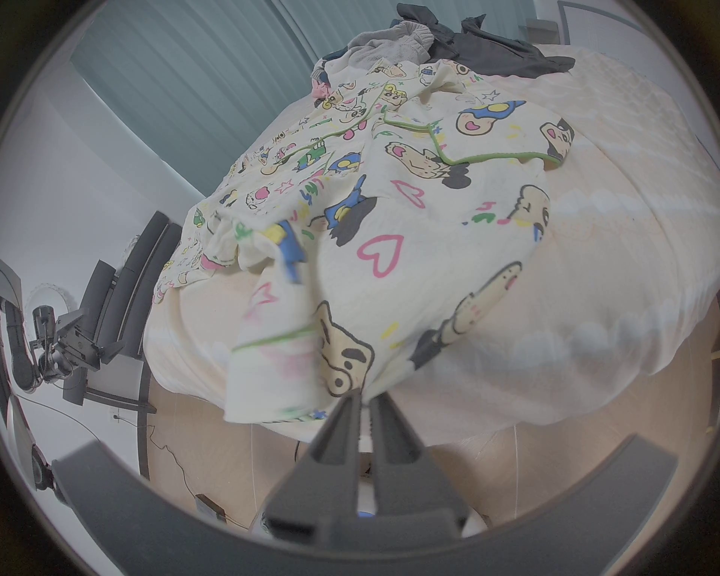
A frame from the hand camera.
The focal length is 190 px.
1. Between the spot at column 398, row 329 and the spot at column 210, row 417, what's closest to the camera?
spot at column 398, row 329
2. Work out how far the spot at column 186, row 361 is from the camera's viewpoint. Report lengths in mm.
143
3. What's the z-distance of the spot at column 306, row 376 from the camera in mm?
77
